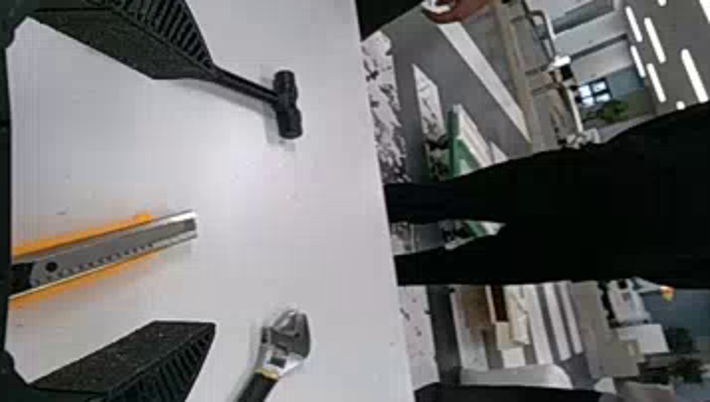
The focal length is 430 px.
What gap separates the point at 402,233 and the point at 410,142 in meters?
0.674

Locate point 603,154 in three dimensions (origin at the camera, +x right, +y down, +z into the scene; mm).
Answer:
(682, -128, 1151)

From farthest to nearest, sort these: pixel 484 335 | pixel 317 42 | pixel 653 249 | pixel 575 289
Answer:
pixel 575 289 → pixel 484 335 → pixel 653 249 → pixel 317 42

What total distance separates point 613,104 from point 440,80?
6.033 meters

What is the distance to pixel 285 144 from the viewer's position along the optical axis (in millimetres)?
443

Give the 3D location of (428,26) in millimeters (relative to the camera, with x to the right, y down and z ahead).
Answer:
(634, -1498, 3672)

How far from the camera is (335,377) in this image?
408 mm

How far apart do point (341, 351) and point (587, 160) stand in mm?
1016

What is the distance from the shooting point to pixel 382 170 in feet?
7.287

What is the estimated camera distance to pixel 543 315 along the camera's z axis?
13.574 feet

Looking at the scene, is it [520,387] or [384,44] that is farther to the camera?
[384,44]

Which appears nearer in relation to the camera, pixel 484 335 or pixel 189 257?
pixel 189 257

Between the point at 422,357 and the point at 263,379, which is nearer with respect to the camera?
the point at 263,379

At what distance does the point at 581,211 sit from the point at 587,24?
28.538 ft

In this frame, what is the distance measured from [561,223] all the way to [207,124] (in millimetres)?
1065

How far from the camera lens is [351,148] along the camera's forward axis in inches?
21.44

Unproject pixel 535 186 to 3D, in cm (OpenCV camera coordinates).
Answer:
(50.8, -4.2, 119.1)

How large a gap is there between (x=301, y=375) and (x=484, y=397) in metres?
0.959

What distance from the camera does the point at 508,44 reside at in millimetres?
6722

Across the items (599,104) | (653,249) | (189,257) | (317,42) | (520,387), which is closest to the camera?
(189,257)

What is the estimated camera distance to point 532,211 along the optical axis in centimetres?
119.7

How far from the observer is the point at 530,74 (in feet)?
23.145

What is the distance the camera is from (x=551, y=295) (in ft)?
15.420
